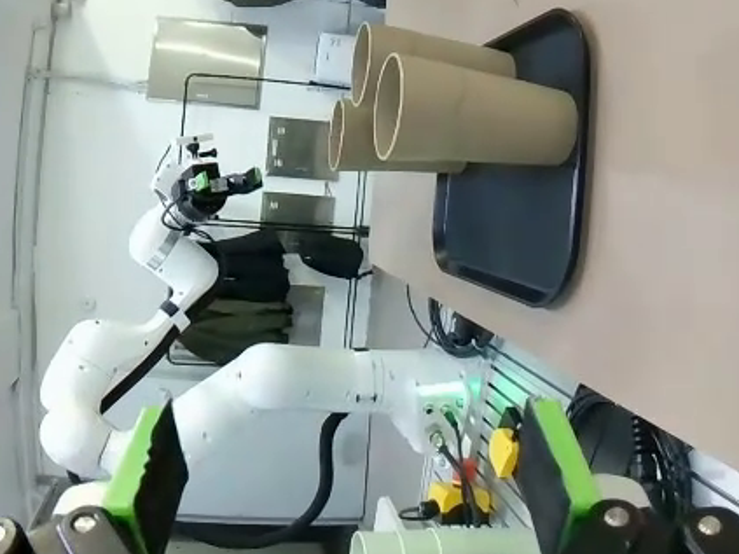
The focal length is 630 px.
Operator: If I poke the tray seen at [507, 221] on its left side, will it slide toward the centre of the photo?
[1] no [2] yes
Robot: 1
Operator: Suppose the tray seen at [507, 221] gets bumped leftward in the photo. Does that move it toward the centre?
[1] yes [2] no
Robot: 1
